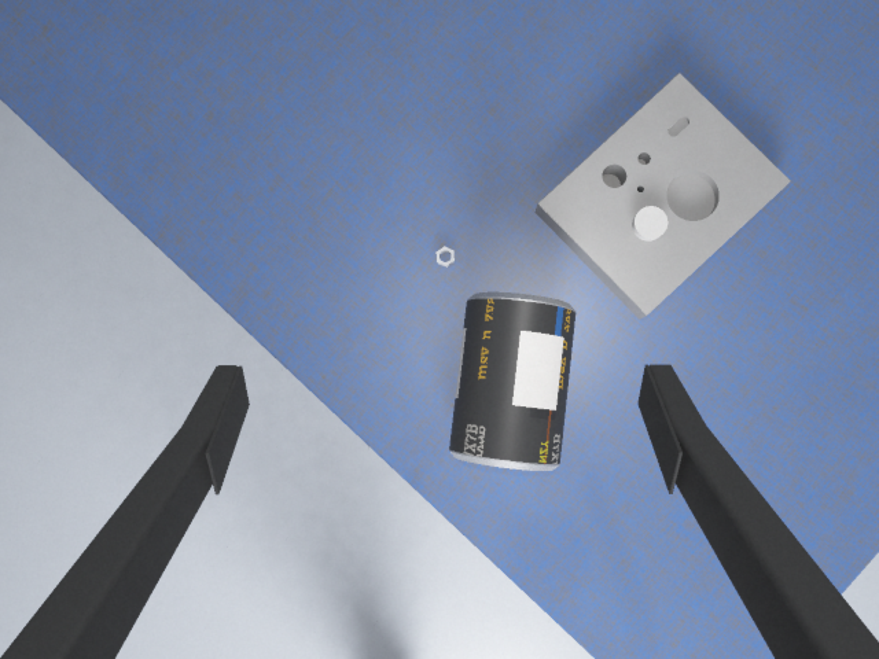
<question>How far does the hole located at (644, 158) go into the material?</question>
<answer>1.4 centimetres.</answer>
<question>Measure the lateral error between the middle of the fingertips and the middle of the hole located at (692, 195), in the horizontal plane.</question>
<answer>20.9 centimetres.</answer>
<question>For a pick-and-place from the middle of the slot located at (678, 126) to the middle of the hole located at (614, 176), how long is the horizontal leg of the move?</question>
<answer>5.7 centimetres.</answer>
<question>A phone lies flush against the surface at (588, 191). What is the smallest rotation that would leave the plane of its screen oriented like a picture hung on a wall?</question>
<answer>90 degrees.</answer>
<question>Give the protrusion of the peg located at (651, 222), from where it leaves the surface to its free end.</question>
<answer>0.9 centimetres.</answer>
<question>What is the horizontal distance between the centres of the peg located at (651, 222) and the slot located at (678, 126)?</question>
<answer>7.4 centimetres.</answer>
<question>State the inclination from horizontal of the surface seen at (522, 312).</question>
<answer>0 degrees.</answer>
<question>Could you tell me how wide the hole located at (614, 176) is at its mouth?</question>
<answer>1.7 centimetres.</answer>
